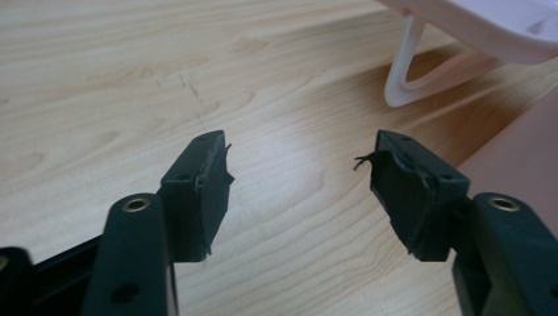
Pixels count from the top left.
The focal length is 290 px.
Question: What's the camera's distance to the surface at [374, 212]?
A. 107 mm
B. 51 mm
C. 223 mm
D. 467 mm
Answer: C

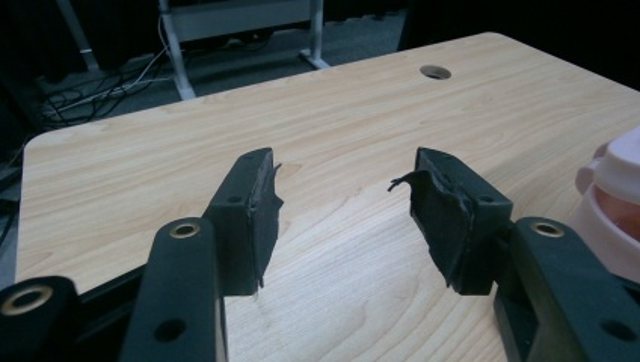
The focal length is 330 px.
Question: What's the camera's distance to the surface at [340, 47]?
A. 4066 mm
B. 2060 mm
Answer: B

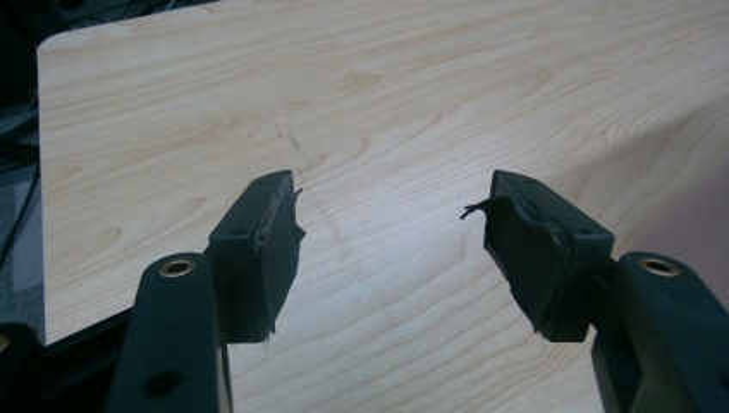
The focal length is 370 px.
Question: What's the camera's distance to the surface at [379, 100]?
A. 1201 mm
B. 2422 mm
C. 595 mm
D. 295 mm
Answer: D

